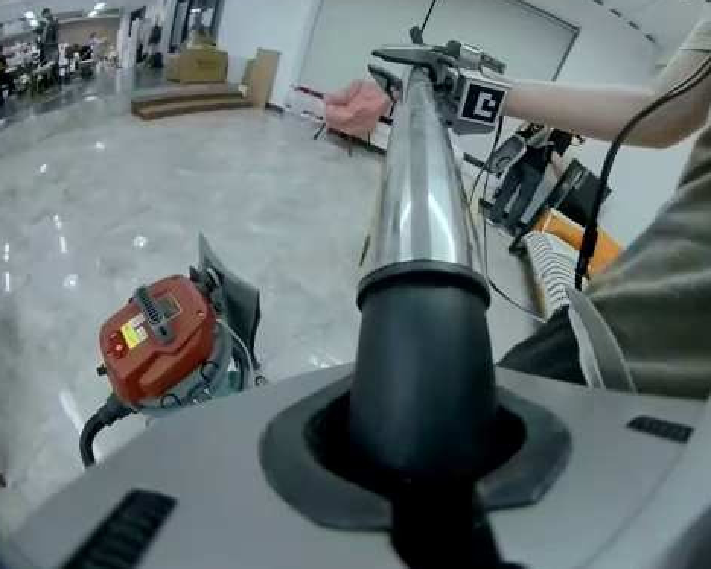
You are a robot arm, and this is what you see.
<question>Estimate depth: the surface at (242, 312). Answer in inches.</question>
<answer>24.7 in</answer>
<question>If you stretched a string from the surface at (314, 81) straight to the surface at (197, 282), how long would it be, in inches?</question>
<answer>146.2 in</answer>
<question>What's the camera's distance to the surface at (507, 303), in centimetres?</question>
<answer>134.8 cm</answer>
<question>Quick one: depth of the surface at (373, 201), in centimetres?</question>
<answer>186.6 cm</answer>
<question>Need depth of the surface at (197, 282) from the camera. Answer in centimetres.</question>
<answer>53.1 cm</answer>
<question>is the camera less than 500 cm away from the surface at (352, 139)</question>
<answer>yes</answer>
